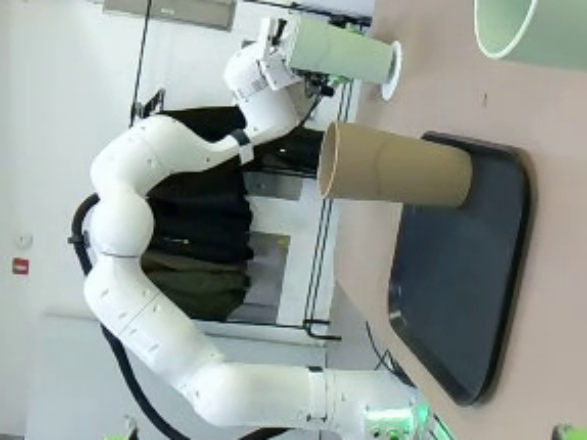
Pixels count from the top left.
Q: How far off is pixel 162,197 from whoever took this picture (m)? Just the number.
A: 4.29
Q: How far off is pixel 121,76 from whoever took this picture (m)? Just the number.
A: 4.43
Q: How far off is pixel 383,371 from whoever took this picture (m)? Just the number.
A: 1.28
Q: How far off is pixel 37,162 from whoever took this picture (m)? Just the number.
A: 4.48
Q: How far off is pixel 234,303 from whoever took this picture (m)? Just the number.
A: 4.46
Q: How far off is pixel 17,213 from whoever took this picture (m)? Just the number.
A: 4.52
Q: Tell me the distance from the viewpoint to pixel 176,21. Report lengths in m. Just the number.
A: 4.41
